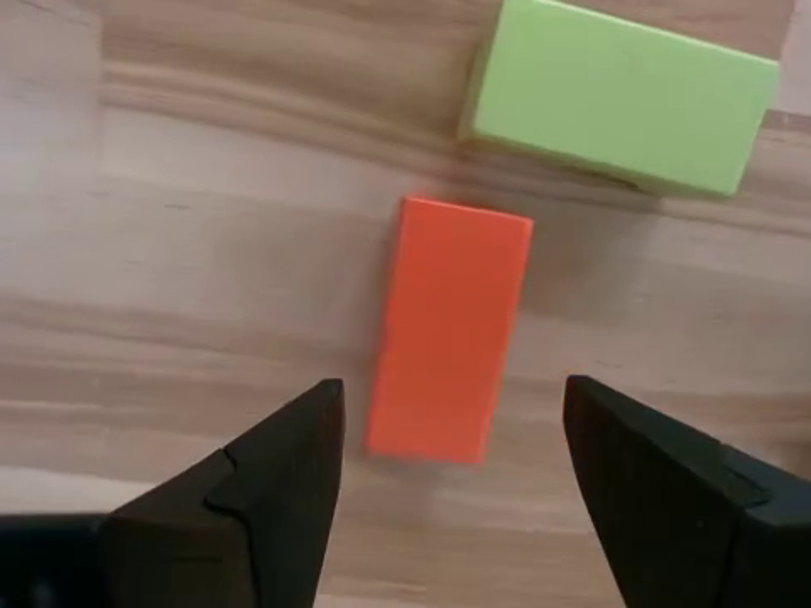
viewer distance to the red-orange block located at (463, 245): 12.3 centimeters
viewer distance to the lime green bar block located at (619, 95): 11.4 centimeters
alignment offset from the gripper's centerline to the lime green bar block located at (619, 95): 3.3 centimeters to the right; 5.7 centimeters up
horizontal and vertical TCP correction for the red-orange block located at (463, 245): 0.2 centimeters to the right; 2.5 centimeters up
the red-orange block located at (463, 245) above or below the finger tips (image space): above
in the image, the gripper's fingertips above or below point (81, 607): above
